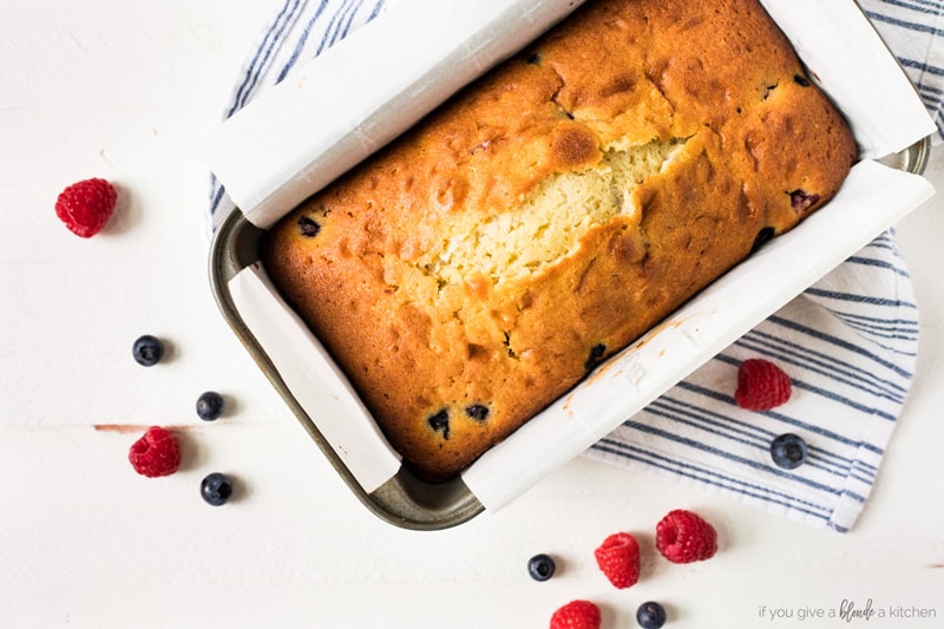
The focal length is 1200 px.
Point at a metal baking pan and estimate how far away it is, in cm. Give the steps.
Position in the image: (404, 486)
Edges: (286, 398), (923, 168)
Size in pixels = √((923 − 286)² + (398 − 168)²) = 677 px
Physical size ≈ 22.8 cm
Distance from the camera = focal length × physical size ÷ size in pixels = 1200 × 22.8 ÷ 677 = 40.4 cm
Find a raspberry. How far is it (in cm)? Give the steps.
Position in the image: (686, 537)
Edges: (656, 528), (716, 548)
Size in pixels = √((716 − 656)² + (548 − 528)²) = 63 px
Physical size ≈ 2.5 cm
Distance from the camera = focal length × physical size ÷ size in pixels = 1200 × 2.5 ÷ 63 = 47.6 cm
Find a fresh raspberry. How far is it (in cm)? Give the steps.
Position in the image: (86, 205)
Edges: (64, 222), (113, 187)
Size in pixels = √((113 − 64)² + (222 − 187)²) = 60 px
Physical size ≈ 2.4 cm
Distance from the camera = focal length × physical size ÷ size in pixels = 1200 × 2.4 ÷ 60 = 48.0 cm
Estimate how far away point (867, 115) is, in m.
0.42
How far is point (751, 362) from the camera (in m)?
0.48
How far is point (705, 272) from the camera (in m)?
0.42
